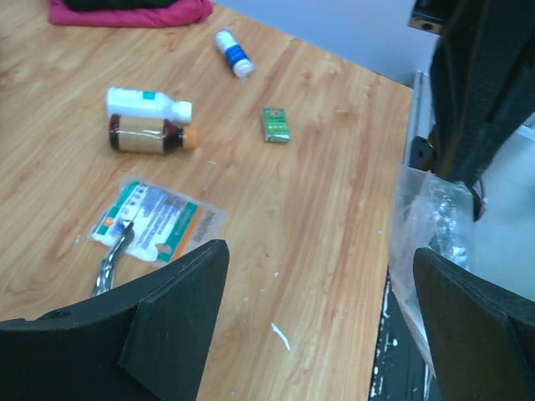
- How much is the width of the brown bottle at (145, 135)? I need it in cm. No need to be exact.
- 4 cm
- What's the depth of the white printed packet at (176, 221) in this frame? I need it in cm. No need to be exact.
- 42 cm
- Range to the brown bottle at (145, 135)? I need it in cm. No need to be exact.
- 43 cm
